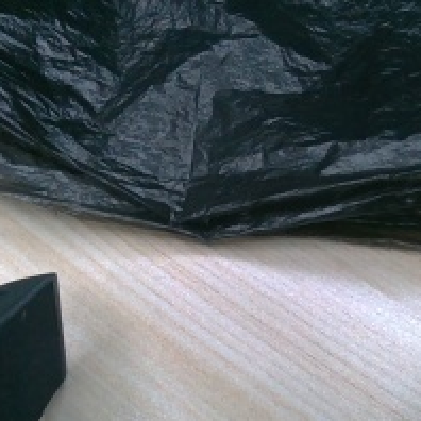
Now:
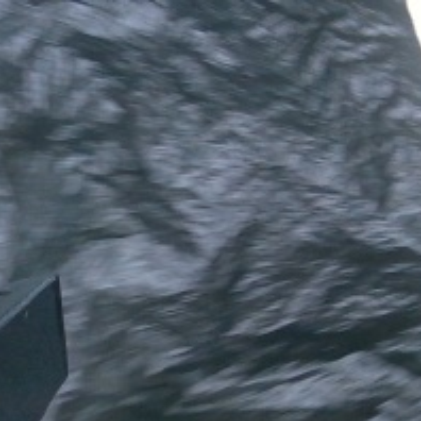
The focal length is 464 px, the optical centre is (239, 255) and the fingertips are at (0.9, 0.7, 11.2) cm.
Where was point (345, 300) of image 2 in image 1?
out of view
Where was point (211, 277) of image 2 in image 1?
[342, 76]
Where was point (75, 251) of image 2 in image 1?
[195, 53]
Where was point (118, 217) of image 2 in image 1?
[236, 23]
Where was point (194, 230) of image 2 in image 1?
[316, 40]
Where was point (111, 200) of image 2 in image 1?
[226, 7]
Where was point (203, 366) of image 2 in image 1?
[348, 137]
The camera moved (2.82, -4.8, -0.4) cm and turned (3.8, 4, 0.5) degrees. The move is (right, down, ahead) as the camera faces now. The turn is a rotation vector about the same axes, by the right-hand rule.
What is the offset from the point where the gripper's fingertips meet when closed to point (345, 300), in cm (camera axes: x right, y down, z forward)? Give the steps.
Same point in image 1: out of view, so can't triangulate
Depth ≈ 12.8 cm
Right of the camera = (x - centre x) × depth / focal length = (345 - 239) × 12.8 / 464 = 2.9 cm
Down from the camera = (y - centre y) × depth / focal length = (300 - 255) × 12.8 / 464 = 1.2 cm
Offset = (right, down, depth) - fingertips = (2.9, 1.2, 12.8) - (0.9, 0.7, 11.2) = (2.0, 0.5, 1.6) cm
Between the fingers? maybe
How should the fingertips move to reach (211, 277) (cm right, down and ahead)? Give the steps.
Same point in image 1: (342, 76)
Lens distortion: small
Corrected for the turn = (342, 76) rotated by (-3.8, -4, -0.5) degrees = (305, 112)
Parallax in y = 112 - 277 = -165 px
Pixels from centre = 112 - 255 = -143 px
Depth = (focal length × move down - pixels from centre × move ahead) / parallax = (464 × (-4.8) - (-143) × (-0.4)) / (-165) = (-2227.2 - 57.2) / (-165) = -2284.4 / (-165) = 13.8 cm
Right of the camera = (x - centre x) × depth / focal length = (211 - 239) × 13.8 / 464 = -0.8 cm
Down from the camera = (y - centre y) × depth / focal length = (277 - 255) × 13.8 / 464 = 0.7 cm
Offset = (right, down, depth) - fingertips = (-0.8, 0.7, 13.8) - (0.9, 0.7, 11.2) = (-1.7, 0.0, 2.6) cm
Between the fingers? no
